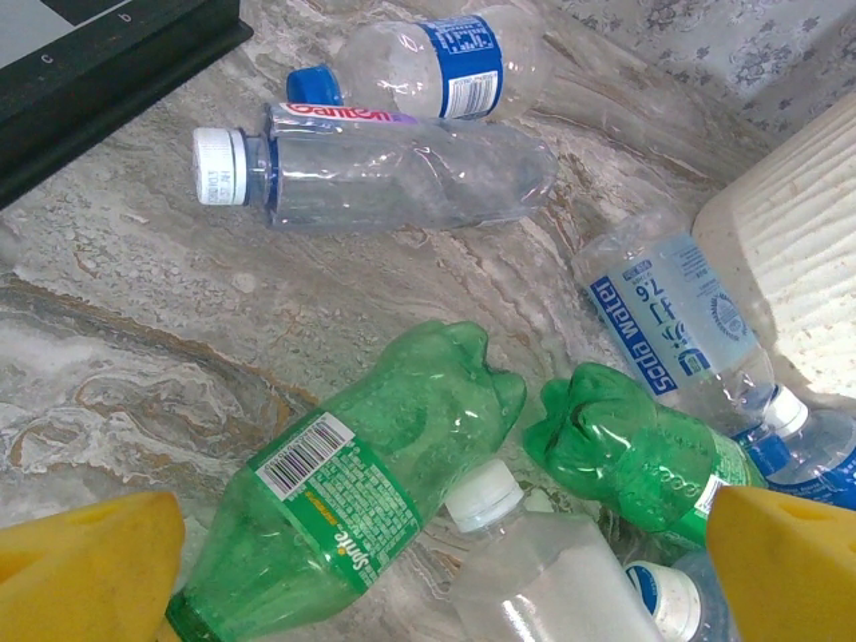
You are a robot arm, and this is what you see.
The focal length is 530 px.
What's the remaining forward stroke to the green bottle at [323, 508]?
around 5.3 cm
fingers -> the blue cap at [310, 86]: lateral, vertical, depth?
left: 6.4 cm, up: 6.6 cm, forward: 20.9 cm
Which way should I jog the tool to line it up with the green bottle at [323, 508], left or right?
left
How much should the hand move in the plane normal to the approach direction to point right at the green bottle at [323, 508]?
left: 3.7 cm, down: 5.1 cm
